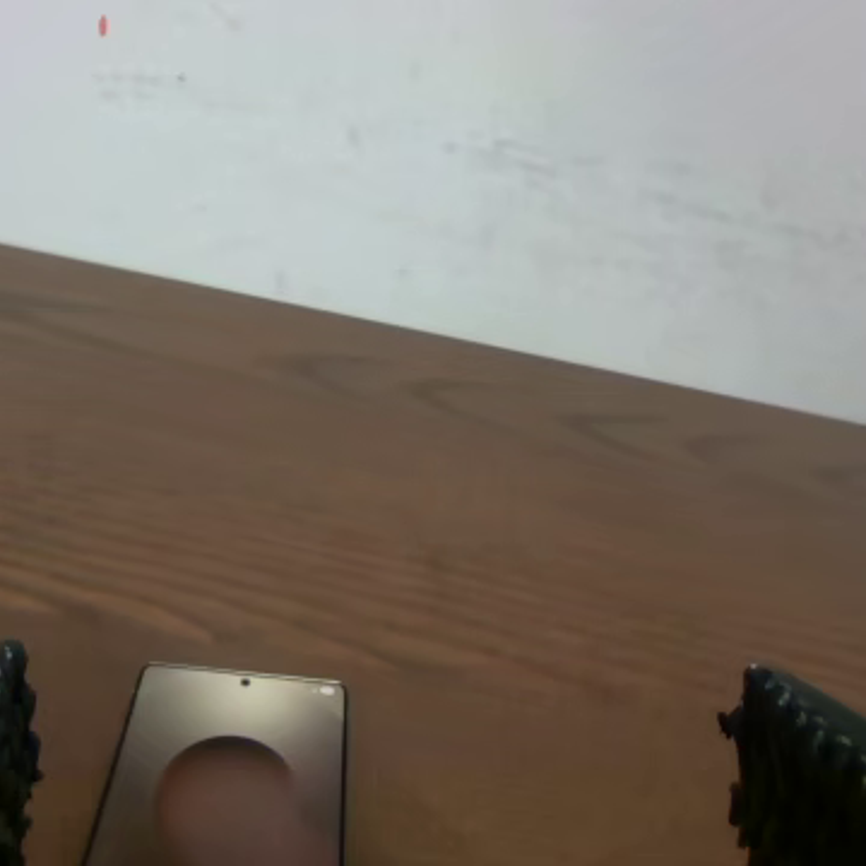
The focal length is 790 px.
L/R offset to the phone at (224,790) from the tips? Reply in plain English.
It's 0.060 m left.
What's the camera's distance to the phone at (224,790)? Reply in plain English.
Close to 0.261 m.
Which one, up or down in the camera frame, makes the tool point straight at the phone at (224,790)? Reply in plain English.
Head down to aim at the phone at (224,790).
